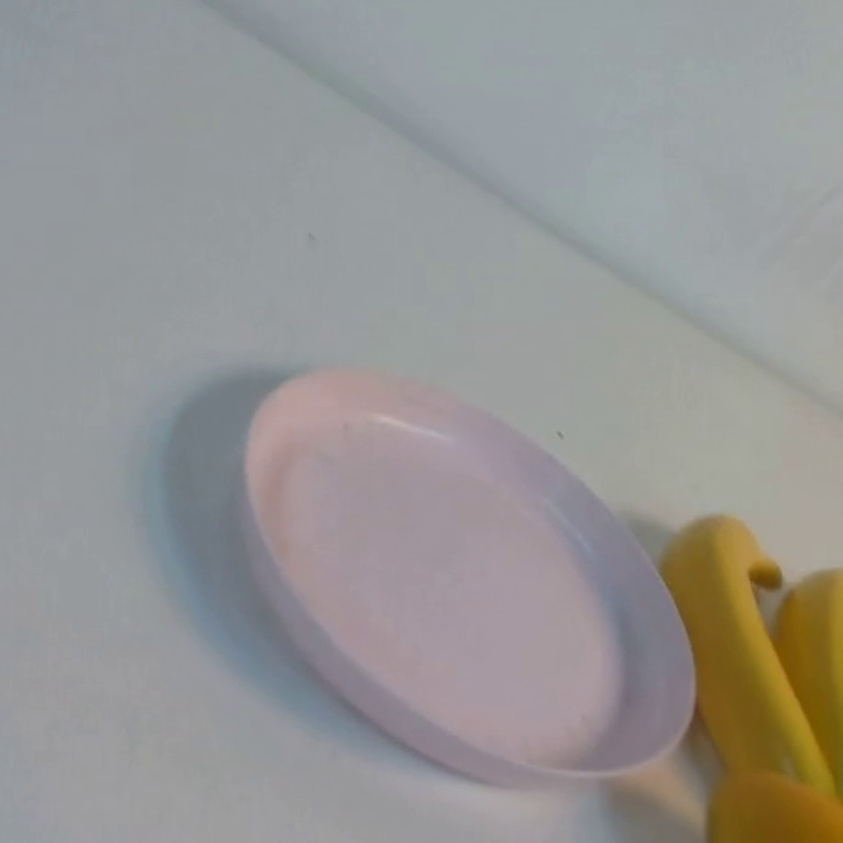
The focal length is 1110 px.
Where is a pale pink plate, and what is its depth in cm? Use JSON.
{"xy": [440, 568], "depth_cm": 39.6}
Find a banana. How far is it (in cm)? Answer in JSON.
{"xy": [827, 616], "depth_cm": 45.7}
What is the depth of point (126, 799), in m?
0.260
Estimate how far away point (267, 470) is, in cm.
37.2
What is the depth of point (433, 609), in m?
0.376
